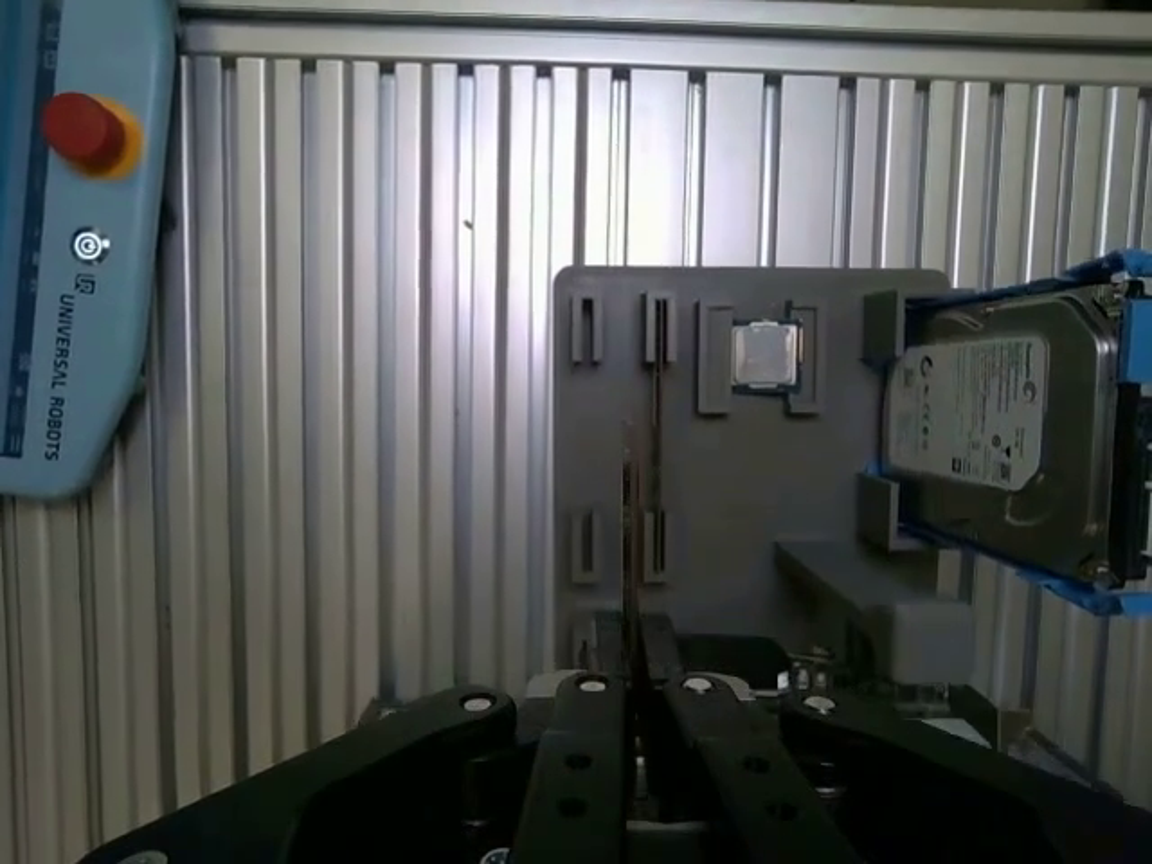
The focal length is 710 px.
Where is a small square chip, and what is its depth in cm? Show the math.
Position in the image: (765, 353)
Edge pixels: (731, 356), (801, 356)
Size in pixels = 801 - 731 = 70 px
Real size ≈ 3.5 cm
Distance = focal length * real size / size in pixels = 710 * 3.5 / 70 = 35.5 cm
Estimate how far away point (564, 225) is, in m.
0.366
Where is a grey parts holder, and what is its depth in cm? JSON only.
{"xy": [720, 506], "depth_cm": 37.2}
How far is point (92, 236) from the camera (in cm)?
32.8
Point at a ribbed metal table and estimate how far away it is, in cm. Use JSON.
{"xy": [362, 452], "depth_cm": 37.3}
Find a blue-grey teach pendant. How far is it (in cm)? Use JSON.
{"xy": [72, 236], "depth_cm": 32.8}
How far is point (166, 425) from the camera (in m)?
0.369
